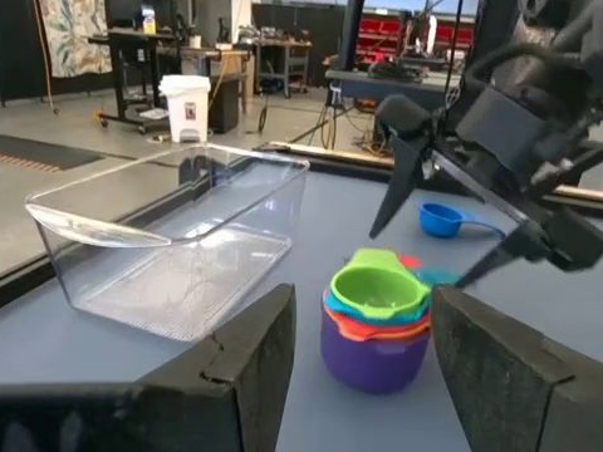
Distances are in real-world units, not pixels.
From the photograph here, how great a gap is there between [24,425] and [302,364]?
304 mm

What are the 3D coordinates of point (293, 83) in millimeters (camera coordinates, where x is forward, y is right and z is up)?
(5731, -109, 1994)

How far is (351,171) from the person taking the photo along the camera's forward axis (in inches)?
31.17

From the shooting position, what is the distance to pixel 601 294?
443 mm

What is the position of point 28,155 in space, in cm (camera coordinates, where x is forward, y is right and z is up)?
(371.9, -239.8, 62.4)

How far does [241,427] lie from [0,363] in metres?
0.337

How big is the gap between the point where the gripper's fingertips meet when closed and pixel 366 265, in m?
0.212

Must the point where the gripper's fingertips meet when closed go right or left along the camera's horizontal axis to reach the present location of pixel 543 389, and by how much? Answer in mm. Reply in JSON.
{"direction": "right", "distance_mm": 18}

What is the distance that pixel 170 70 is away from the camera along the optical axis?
497.0cm

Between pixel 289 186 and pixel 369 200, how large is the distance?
27.8 centimetres

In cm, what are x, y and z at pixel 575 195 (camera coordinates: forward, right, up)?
(72.1, 51.0, 5.7)

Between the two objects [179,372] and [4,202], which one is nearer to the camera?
[179,372]

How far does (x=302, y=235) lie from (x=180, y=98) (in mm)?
4006

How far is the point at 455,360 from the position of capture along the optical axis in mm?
87

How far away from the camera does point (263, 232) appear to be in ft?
1.716

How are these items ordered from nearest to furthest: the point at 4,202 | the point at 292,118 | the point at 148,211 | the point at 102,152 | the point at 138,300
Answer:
the point at 138,300 < the point at 148,211 < the point at 4,202 < the point at 102,152 < the point at 292,118

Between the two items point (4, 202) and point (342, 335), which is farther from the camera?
point (4, 202)

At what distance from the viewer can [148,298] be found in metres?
0.396

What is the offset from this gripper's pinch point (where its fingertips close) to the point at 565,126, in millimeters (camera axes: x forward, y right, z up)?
(128, 143, 81)

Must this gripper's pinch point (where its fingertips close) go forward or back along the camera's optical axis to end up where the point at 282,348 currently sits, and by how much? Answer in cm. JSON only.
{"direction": "back", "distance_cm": 2.2}

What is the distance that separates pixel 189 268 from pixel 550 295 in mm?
402

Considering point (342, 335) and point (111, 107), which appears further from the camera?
point (111, 107)

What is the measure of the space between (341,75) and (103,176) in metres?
0.979

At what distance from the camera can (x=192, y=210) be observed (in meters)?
0.579

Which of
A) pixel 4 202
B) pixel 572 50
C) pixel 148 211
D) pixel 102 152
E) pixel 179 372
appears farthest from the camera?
pixel 102 152

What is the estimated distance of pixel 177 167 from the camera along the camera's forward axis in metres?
0.514

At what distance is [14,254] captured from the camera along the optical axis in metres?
2.208
